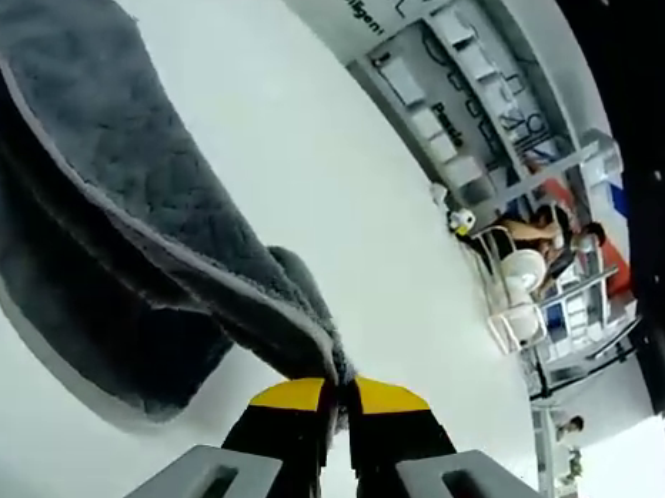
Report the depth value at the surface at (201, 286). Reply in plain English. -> Somewhere near 0.3ft.
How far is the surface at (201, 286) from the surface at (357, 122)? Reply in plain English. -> I get 2.1ft.
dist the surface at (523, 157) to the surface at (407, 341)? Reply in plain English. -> Approximately 9.4ft.
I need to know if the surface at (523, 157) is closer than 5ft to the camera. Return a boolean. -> false
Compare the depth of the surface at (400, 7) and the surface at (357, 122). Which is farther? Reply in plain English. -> It would be the surface at (400, 7).
